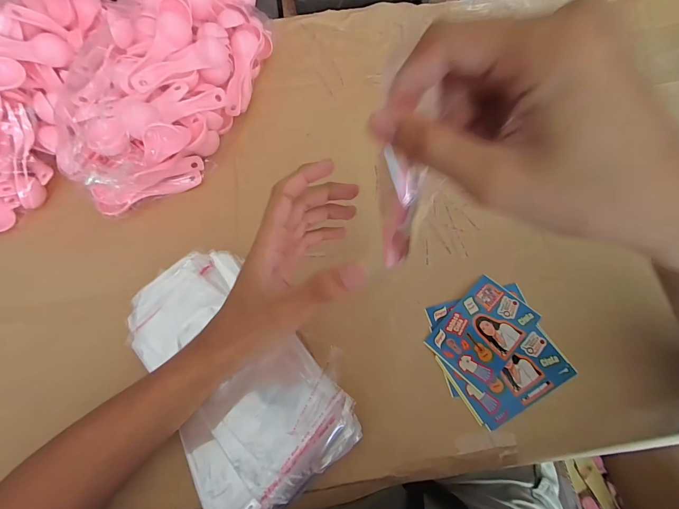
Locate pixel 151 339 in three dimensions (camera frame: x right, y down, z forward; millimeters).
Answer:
(-159, 72, 275)

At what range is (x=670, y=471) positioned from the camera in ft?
2.819

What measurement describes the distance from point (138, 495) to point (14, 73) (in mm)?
439

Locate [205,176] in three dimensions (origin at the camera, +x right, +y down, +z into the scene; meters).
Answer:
(-0.156, -0.091, 0.376)

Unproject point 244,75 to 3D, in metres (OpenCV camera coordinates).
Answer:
(-0.119, -0.226, 0.408)

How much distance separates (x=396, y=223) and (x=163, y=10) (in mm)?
355

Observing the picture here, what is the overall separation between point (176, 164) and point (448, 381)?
35.5cm

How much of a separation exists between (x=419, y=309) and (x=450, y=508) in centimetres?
38.5

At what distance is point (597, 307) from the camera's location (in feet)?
0.910

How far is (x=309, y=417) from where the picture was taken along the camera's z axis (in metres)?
0.226

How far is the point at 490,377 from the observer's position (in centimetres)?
27.0

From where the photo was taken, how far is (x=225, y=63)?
37.9 cm

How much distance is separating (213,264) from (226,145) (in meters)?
0.174

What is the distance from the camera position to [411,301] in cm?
30.4

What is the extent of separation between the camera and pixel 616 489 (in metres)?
0.956

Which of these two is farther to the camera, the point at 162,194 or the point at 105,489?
the point at 162,194

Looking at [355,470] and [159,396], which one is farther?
[355,470]

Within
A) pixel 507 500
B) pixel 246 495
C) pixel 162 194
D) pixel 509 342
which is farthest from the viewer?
pixel 507 500

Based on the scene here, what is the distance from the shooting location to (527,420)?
260mm

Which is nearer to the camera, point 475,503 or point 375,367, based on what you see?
point 375,367

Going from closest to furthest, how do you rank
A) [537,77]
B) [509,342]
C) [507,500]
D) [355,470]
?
[537,77], [355,470], [509,342], [507,500]

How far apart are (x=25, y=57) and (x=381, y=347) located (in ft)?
1.636

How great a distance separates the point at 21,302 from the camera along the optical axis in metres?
0.363
